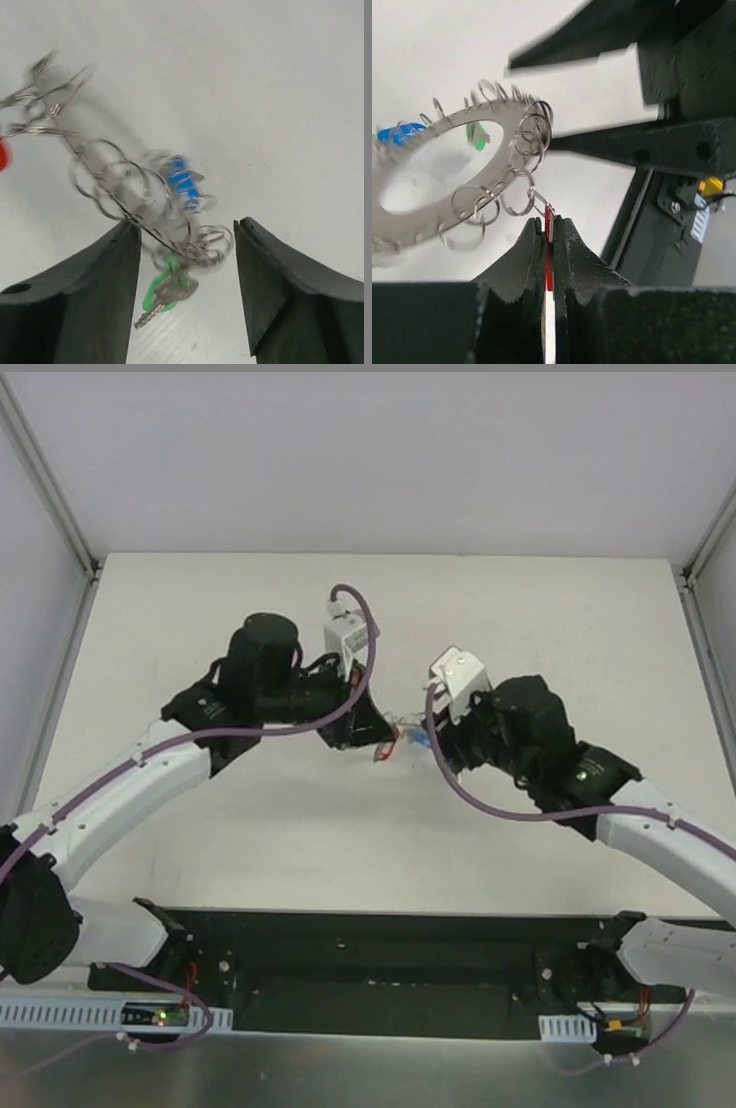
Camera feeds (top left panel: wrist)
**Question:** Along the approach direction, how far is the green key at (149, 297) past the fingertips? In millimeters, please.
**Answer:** 36 mm

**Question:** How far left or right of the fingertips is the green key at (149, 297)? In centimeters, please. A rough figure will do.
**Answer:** left 4 cm

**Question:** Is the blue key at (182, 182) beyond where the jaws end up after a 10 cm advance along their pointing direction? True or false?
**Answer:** true

